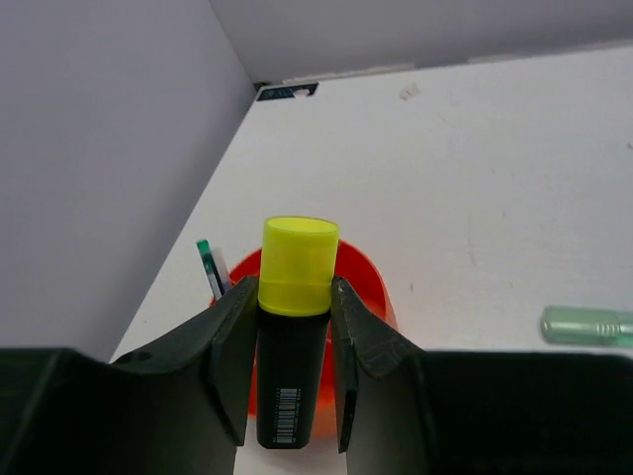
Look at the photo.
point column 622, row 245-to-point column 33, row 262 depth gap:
75 millimetres
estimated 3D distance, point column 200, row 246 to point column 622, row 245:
359 millimetres
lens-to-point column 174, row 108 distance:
561 millimetres
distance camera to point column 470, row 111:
480 millimetres
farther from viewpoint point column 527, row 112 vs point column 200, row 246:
point column 527, row 112
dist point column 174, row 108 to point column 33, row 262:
283 millimetres
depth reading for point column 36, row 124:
398 millimetres
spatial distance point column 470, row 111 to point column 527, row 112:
64 millimetres
